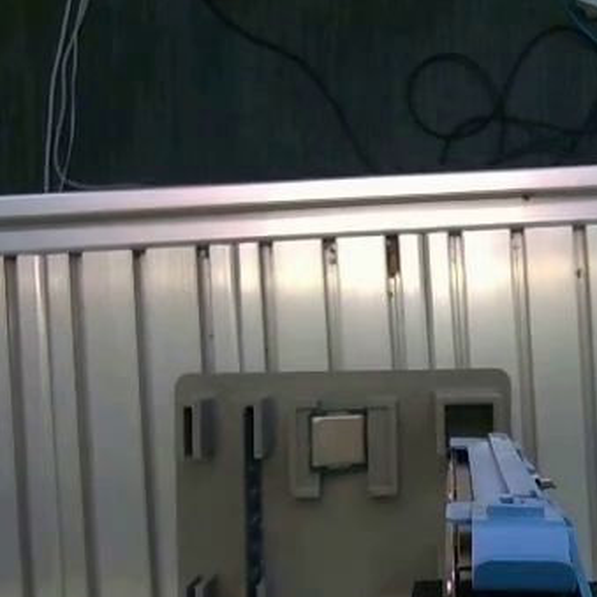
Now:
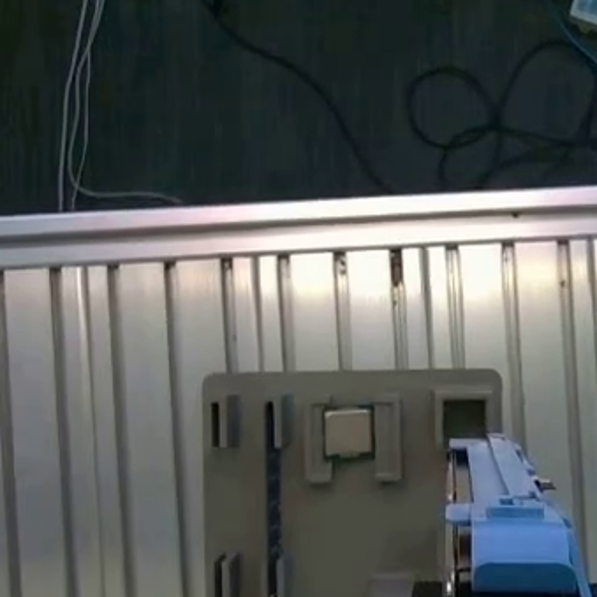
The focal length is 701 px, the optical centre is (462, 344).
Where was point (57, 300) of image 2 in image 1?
[12, 292]
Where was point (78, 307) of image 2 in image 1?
[36, 300]
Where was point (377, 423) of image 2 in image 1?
[371, 430]
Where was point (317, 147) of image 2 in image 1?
[314, 137]
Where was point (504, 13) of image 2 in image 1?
out of view
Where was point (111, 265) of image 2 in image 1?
[74, 253]
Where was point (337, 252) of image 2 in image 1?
[326, 239]
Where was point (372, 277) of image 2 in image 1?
[365, 267]
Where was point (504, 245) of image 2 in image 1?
[513, 231]
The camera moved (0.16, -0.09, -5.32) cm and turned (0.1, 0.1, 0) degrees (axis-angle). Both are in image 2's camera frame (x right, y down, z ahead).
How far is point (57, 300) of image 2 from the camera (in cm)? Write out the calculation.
Match in image 1: (12, 292)
Lens distortion: too large to triangulate
Depth ≈ 49.0 cm
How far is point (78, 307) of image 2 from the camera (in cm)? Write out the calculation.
Match in image 1: (36, 300)
Lens distortion: small
Without the rotation = (36, 300) rotated by (-0.1, -0.1, 0) degrees = (34, 301)
Parallax in x = 34 - 78 = -44 px
Pixels from centre = 34 - 462 = -428 px
Depth = (focal length * move right - pixels from centre * move ahead) / parallax = (701 * 0.16 - (-428) * (-5.32)) / (-44) = (112.16 - 2276.96) / (-44) = -2164.8 / (-44) = 49.2 cm
